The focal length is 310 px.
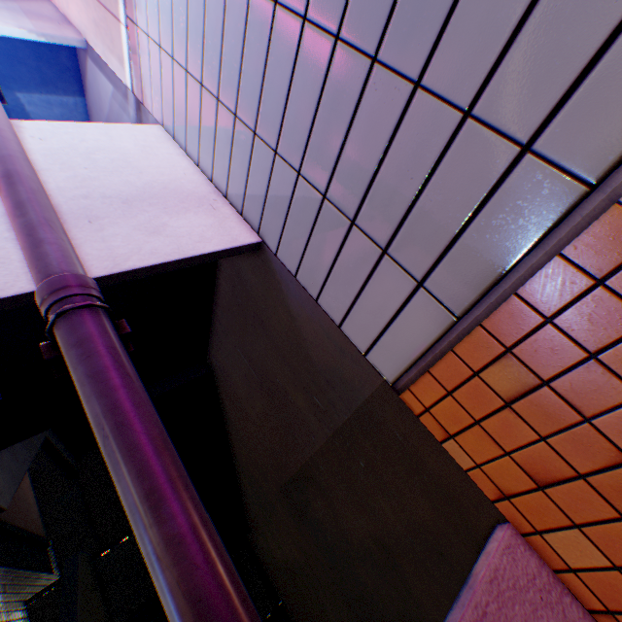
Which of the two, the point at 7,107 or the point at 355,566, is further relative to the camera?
the point at 7,107

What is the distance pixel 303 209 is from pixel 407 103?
0.93 metres

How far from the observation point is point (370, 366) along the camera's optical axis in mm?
2166

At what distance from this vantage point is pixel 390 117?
1.51 metres

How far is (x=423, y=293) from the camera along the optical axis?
1.68 m

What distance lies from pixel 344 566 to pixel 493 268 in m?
3.81

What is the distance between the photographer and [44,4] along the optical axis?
4879 mm

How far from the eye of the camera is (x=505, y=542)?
165 cm

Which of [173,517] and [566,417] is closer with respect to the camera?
[173,517]

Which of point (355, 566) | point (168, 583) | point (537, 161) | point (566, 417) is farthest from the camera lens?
point (355, 566)

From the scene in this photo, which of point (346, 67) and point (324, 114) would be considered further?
point (324, 114)

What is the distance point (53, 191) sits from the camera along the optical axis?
2.32 metres

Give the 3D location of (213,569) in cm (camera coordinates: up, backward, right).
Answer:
(-76, -92, -29)

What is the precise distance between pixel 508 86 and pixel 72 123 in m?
3.65

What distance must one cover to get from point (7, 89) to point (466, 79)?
6.76 meters

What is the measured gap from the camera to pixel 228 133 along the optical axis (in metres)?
2.55

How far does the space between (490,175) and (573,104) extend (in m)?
0.31

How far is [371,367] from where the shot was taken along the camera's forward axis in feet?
7.09

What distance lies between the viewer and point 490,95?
1.19 metres

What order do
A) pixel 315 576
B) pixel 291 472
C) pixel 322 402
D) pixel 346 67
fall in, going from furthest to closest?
pixel 315 576
pixel 291 472
pixel 322 402
pixel 346 67

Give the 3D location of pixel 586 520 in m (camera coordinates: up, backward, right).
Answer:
(-0.96, -1.42, 1.26)

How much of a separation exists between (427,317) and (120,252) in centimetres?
204

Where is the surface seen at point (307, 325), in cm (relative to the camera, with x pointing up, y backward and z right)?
(-12, -258, -3)
